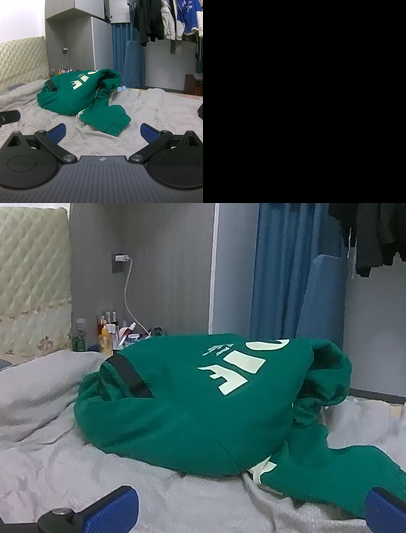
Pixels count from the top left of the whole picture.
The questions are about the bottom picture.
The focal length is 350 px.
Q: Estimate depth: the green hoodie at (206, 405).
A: About 616 mm.
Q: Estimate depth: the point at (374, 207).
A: About 1275 mm.
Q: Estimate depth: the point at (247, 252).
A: About 2091 mm.
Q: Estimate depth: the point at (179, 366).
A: About 723 mm.
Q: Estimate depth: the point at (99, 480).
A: About 515 mm.
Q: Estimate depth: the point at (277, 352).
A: About 663 mm.
